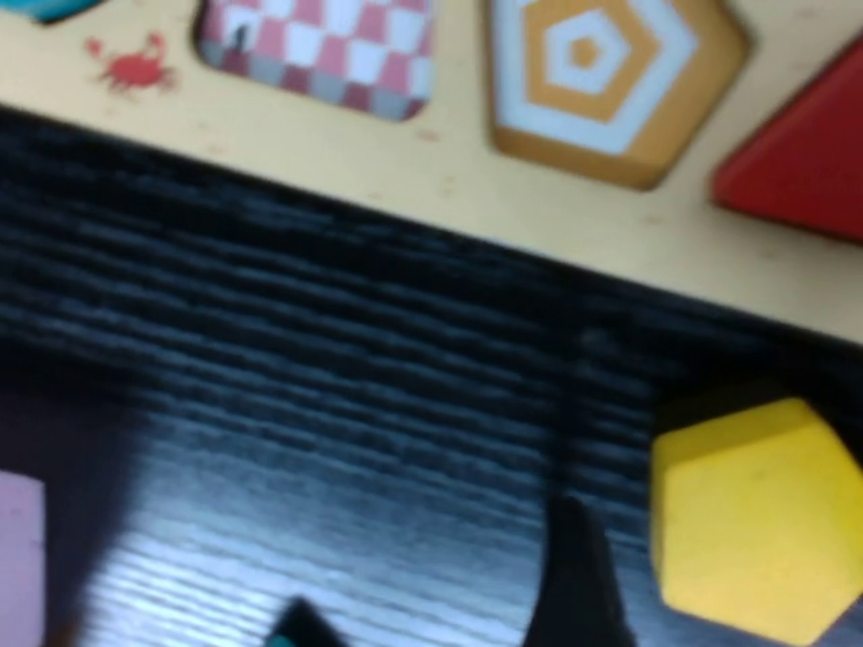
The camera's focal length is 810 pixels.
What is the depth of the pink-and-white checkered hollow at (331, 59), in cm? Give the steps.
True size ≈ 2.6 cm
Edges: (205, 59), (432, 59)
Size in pixels = 432 − 205 = 227 px
Distance from the camera = focal length × true size / size in pixels = 810 × 2.6 / 227 = 9.3 cm
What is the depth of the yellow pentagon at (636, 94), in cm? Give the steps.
True size ≈ 2.5 cm
Edges: (491, 94), (720, 94)
Size in pixels = 720 − 491 = 229 px
Distance from the camera = focal length × true size / size in pixels = 810 × 2.5 / 229 = 8.8 cm
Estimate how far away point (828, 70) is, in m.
0.09
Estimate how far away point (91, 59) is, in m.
0.09
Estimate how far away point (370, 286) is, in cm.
10.7
